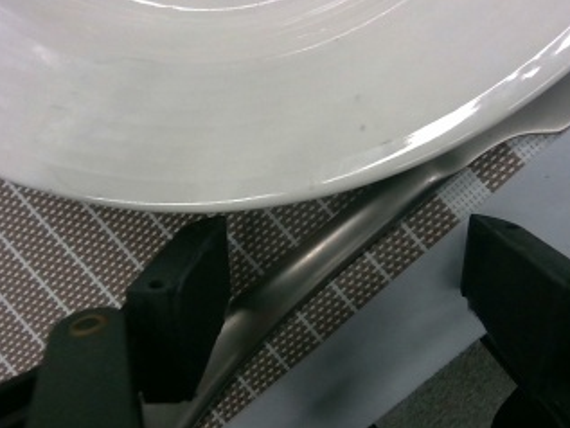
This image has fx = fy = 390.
1. Distance from camera: which is greater, the point at (459, 292) or the point at (216, 72)?
The point at (459, 292).
2. depth of the knife at (340, 259)
I need it in inches.
Around 4 inches.
3. Estimate depth: the point at (186, 387). I need it in inches.
Around 3 inches.
4. Estimate depth: the point at (351, 292). I need it in inches.
Around 4 inches.
5. Tell me how far into the scene the point at (220, 231) sits, measured from the camera. I need it in inches.
Around 3 inches.
6. From the knife at (340, 259), how far is the point at (216, 72), in inches?
Around 2 inches.
